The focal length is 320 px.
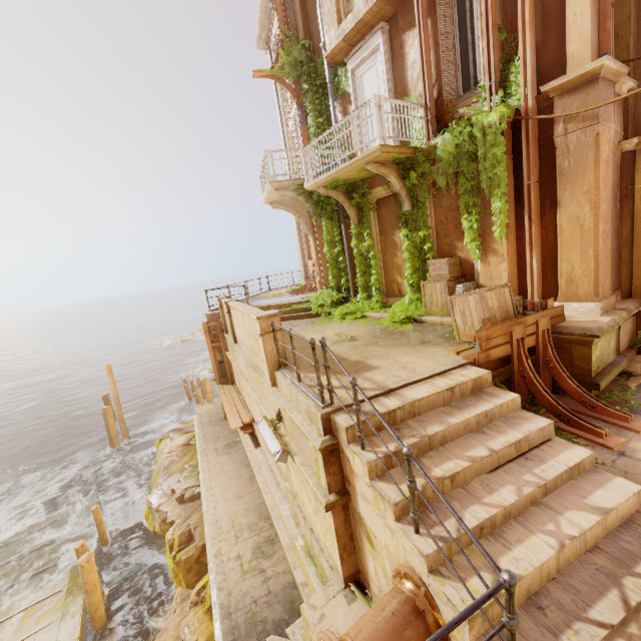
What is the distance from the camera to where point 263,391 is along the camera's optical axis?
7.79 metres

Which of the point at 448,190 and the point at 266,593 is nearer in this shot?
the point at 266,593

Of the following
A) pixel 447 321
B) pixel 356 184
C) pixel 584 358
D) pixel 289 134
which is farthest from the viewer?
pixel 289 134

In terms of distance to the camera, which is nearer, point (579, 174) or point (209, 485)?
point (579, 174)

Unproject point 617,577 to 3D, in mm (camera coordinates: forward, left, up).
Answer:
(2990, -2771, -2397)

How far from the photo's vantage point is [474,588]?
286 centimetres

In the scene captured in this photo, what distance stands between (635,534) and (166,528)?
543 inches

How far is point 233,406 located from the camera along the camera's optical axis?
478 inches

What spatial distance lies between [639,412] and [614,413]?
607 mm

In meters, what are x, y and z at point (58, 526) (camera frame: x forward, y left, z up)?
(14.16, 11.57, -9.10)

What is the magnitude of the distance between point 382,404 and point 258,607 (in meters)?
5.41

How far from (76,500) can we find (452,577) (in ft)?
68.5

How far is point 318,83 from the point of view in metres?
11.4

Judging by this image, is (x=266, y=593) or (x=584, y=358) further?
(x=266, y=593)

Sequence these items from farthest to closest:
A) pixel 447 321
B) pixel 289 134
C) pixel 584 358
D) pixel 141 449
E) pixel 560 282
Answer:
pixel 141 449 → pixel 289 134 → pixel 447 321 → pixel 560 282 → pixel 584 358

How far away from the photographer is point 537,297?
710 centimetres

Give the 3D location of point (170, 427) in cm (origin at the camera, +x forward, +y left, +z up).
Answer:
(2405, 1123, -800)

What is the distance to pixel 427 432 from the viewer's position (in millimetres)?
4230

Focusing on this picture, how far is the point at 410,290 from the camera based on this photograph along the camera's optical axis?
9.81 meters

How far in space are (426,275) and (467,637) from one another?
8027mm

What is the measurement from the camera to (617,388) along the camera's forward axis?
20.3 ft

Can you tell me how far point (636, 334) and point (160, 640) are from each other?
44.7 feet

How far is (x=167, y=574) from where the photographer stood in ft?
37.0
